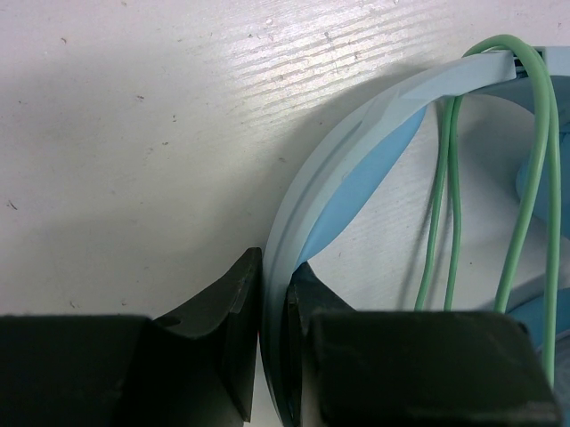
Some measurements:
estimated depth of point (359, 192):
11.6 cm
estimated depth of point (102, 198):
13.3 cm
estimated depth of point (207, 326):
7.0 cm
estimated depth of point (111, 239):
13.8 cm
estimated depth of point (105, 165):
13.0 cm
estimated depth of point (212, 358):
5.7 cm
